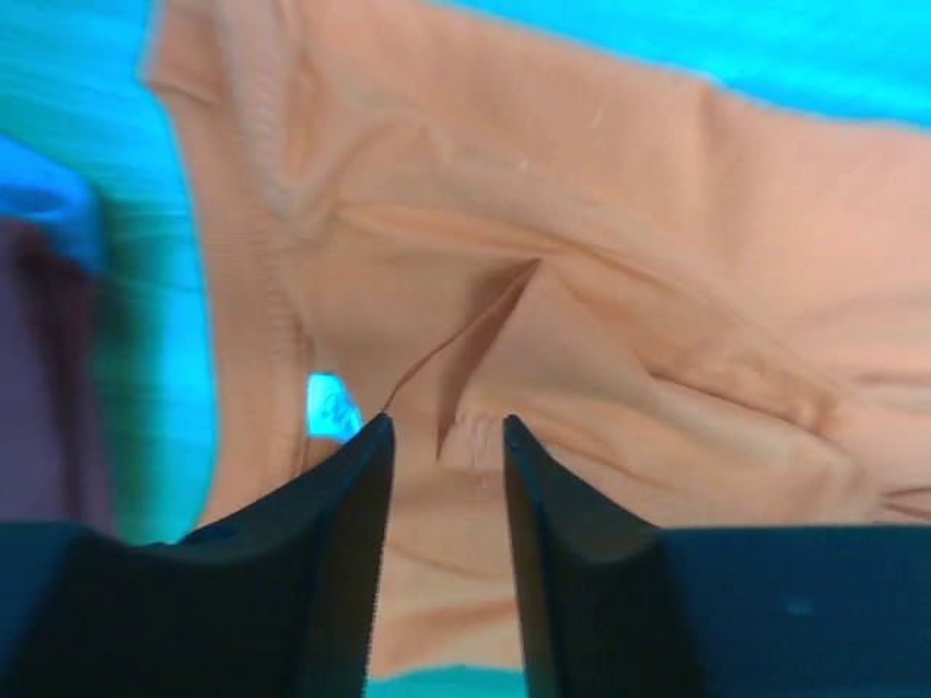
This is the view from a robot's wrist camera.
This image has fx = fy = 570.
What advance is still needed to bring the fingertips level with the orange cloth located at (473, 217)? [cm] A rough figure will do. Roughly 6 cm.
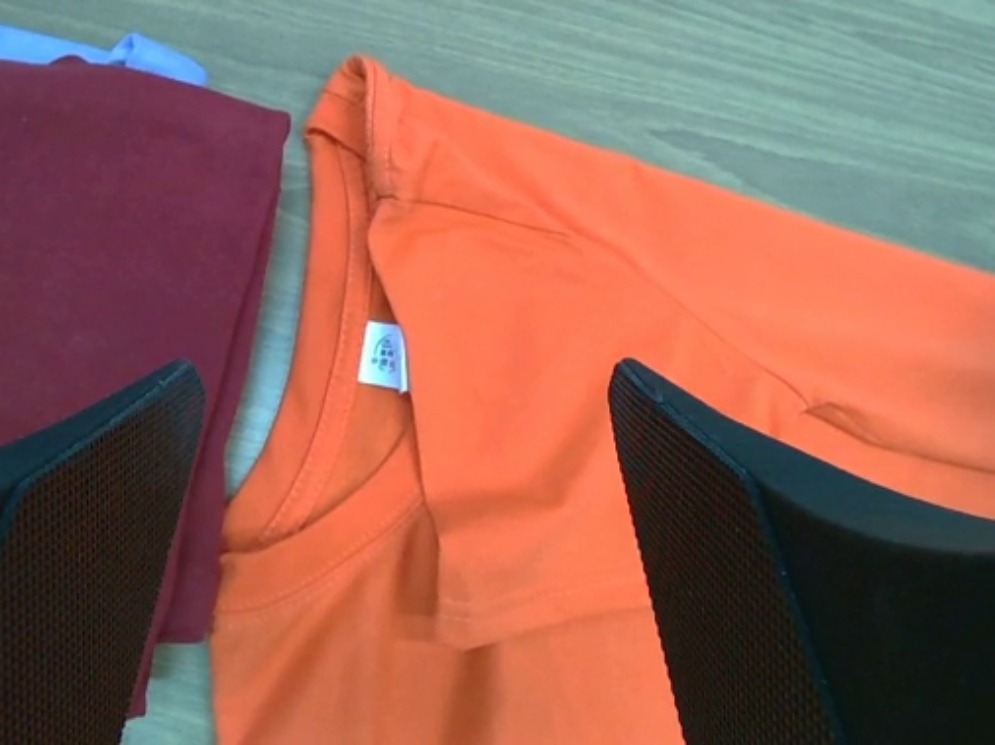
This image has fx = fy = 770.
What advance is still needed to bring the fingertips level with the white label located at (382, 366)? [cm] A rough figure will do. Roughly 9 cm.
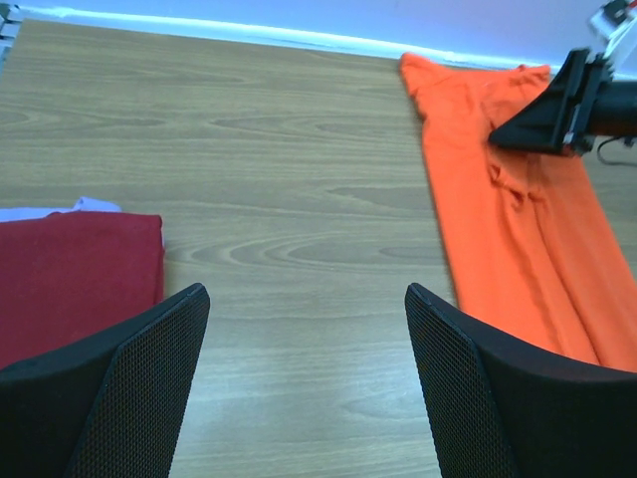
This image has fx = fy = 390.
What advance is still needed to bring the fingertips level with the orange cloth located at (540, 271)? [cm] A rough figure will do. Roughly 17 cm.
